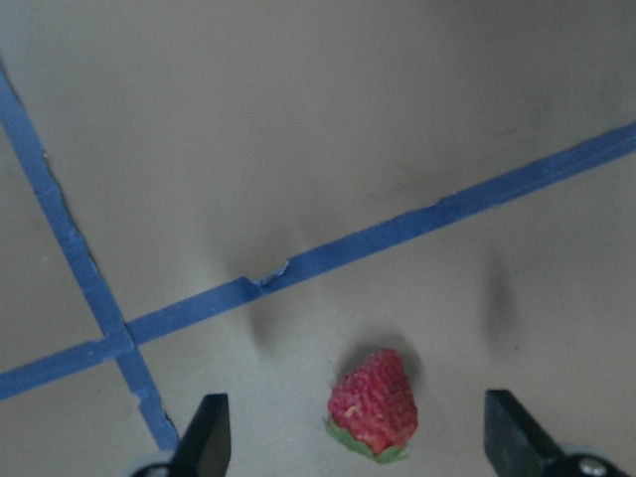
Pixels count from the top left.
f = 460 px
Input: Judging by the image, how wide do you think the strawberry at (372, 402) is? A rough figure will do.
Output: approximately 1 inch
